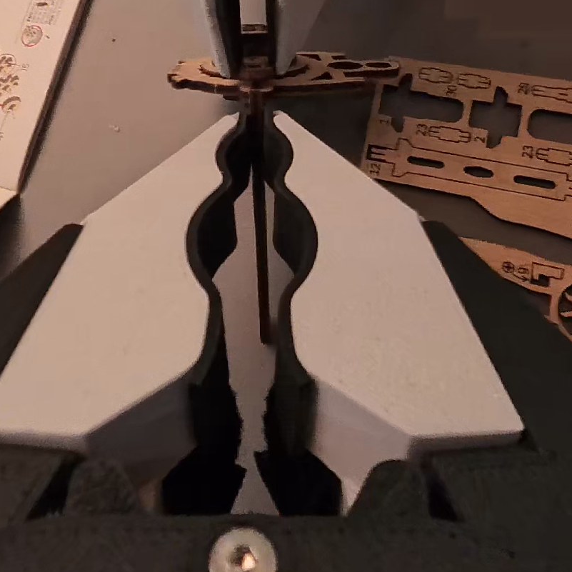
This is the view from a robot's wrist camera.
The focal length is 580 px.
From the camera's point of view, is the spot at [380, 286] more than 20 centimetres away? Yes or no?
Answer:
no
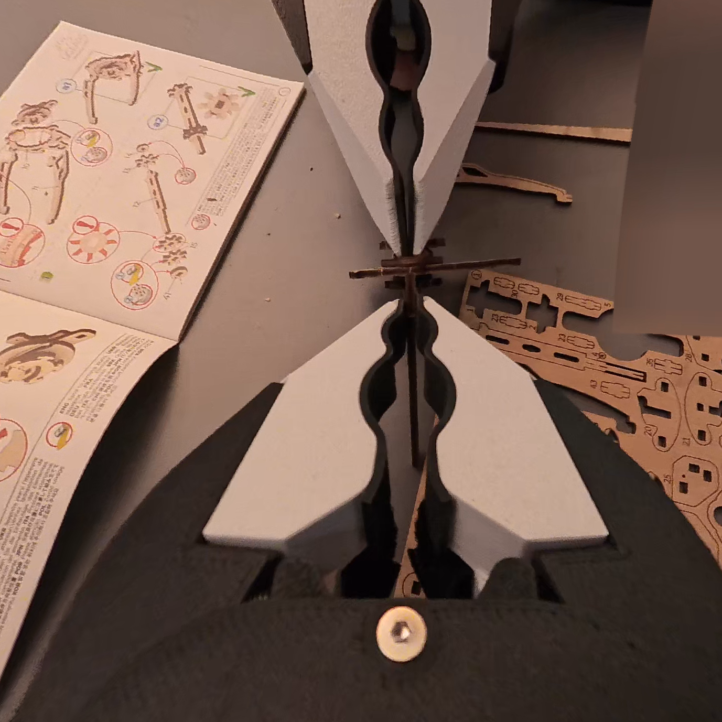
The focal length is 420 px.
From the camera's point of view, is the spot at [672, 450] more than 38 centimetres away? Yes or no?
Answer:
no
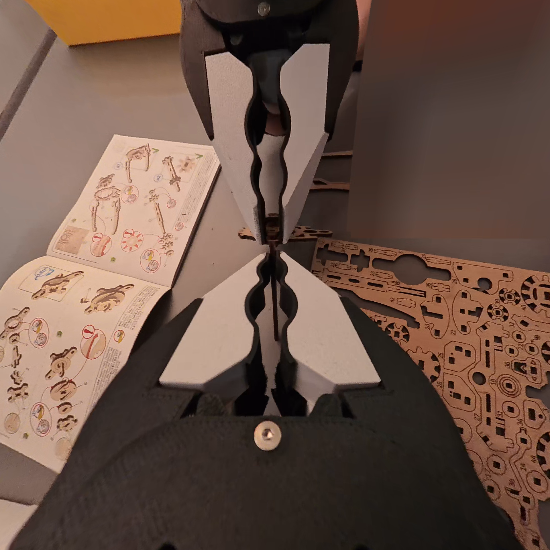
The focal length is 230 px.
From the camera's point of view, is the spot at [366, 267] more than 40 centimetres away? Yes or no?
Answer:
no
